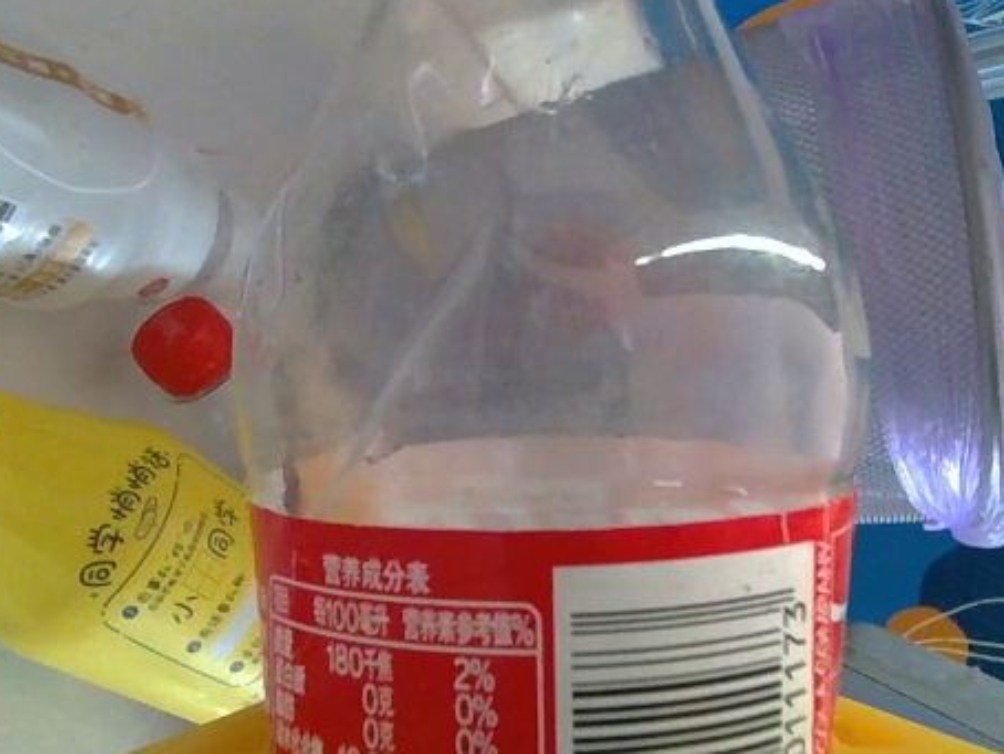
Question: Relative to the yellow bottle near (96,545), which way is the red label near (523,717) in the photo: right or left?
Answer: right

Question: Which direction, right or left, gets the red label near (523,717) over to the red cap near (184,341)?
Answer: left

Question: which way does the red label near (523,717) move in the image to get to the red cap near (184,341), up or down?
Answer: up

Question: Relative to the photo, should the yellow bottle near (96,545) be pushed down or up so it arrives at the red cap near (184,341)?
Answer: up

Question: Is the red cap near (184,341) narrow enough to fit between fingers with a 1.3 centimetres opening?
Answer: No.

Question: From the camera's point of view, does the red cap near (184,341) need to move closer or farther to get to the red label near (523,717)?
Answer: closer

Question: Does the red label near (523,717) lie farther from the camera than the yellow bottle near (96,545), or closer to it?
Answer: closer

